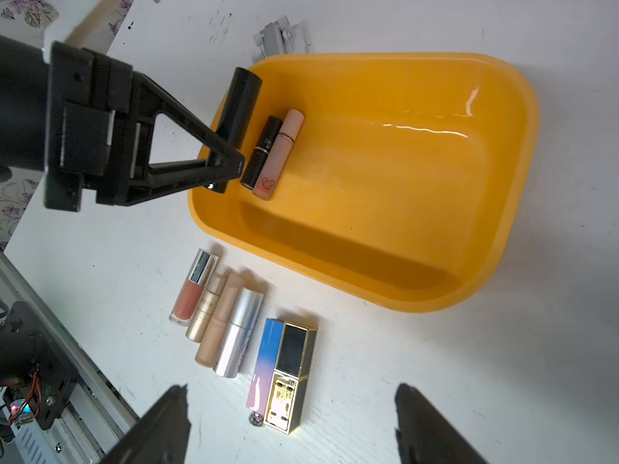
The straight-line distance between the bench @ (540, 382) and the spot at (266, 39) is 38.3 centimeters.
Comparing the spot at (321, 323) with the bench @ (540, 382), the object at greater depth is the spot at (321, 323).
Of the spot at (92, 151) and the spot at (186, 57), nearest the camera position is the spot at (92, 151).
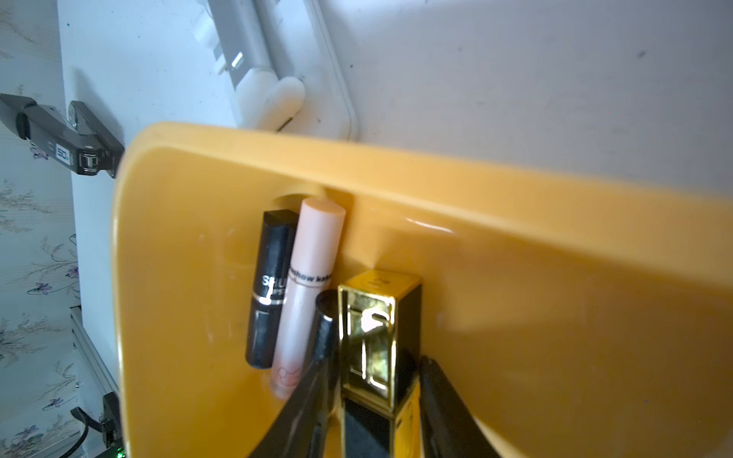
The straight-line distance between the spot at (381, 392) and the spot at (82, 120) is 39.9 centimeters.
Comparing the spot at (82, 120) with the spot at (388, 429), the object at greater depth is the spot at (82, 120).
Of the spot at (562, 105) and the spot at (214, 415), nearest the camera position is the spot at (562, 105).
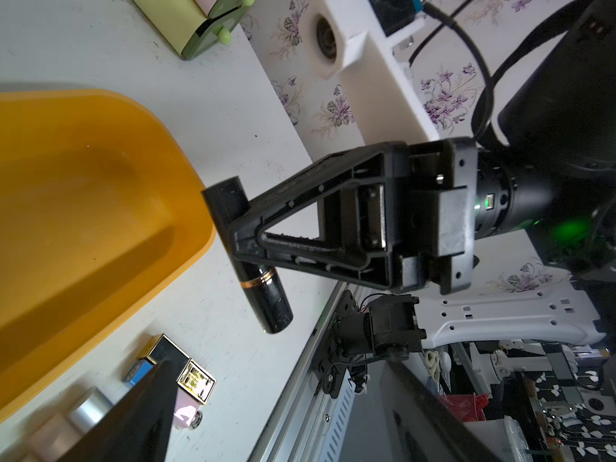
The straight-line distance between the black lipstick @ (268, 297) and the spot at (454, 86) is 62.4 centimeters.
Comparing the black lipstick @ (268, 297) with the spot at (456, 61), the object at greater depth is the spot at (456, 61).
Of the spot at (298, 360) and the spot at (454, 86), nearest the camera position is the spot at (298, 360).
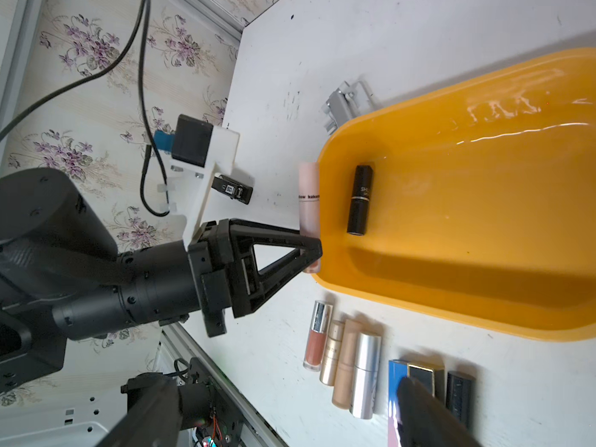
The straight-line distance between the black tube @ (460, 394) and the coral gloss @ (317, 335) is 15.1 centimeters.
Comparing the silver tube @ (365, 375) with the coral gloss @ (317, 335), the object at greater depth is the coral gloss.
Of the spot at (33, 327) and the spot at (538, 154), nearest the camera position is the spot at (33, 327).
